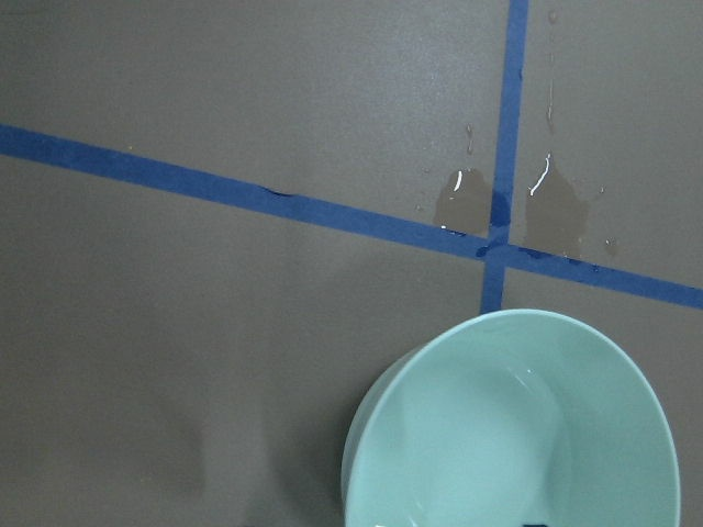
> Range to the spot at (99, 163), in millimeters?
175
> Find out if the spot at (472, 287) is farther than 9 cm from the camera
Yes.
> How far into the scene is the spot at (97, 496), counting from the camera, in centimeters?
16.5
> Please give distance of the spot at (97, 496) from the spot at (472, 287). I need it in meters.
0.155
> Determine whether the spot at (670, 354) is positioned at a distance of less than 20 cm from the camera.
No.
